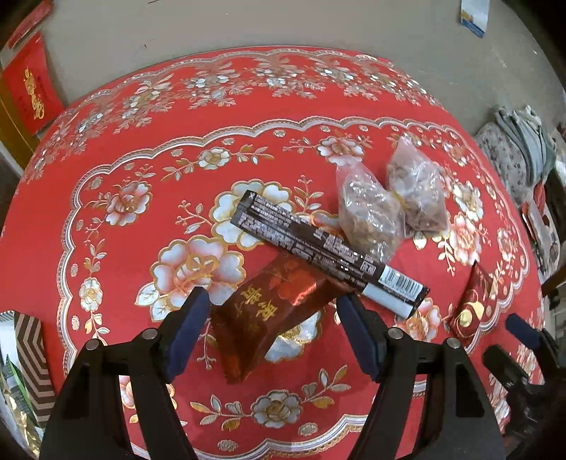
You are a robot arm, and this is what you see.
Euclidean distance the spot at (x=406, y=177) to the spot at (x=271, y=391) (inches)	6.7
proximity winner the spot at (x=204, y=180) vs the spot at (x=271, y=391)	spot at (x=271, y=391)
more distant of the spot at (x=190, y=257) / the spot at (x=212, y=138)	spot at (x=212, y=138)
